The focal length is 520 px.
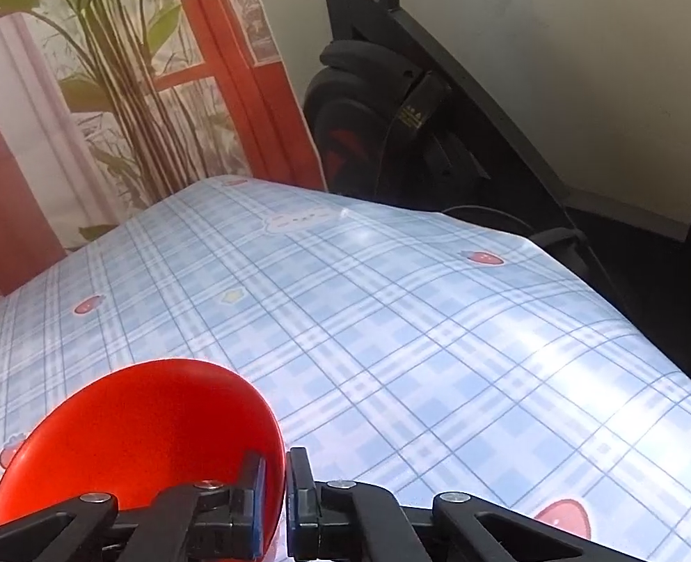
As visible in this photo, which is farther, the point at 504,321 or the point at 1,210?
the point at 1,210

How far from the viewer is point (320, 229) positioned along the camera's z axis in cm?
39.5

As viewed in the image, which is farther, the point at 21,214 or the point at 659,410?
the point at 21,214

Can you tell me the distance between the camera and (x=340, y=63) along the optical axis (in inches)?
30.19

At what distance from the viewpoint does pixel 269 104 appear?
711 mm

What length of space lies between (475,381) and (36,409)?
10.66 inches

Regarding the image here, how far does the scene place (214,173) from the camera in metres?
0.71

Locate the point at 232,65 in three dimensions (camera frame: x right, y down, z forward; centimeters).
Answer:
(-14.7, -30.1, 66.6)

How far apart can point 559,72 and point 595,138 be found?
121mm

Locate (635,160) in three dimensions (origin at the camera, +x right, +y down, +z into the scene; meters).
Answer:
(0.456, -0.197, 0.709)

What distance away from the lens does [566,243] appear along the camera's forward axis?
1.327 feet

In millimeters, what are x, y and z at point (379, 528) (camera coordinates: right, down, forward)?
(6, 39, 77)

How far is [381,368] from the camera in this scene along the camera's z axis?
24.6 cm

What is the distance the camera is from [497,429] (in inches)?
7.72

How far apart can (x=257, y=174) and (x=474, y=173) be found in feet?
1.00

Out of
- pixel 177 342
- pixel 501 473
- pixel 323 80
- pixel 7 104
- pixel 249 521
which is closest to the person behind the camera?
pixel 249 521

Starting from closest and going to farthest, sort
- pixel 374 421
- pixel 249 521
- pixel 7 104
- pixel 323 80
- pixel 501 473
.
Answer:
pixel 249 521 < pixel 501 473 < pixel 374 421 < pixel 7 104 < pixel 323 80

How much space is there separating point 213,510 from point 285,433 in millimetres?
139

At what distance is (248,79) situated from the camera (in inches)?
26.89

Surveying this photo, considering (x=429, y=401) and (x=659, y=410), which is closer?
(x=659, y=410)

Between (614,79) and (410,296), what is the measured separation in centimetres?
62.9

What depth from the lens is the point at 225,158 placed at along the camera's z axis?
70.4 centimetres

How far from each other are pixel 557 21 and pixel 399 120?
1.120 ft
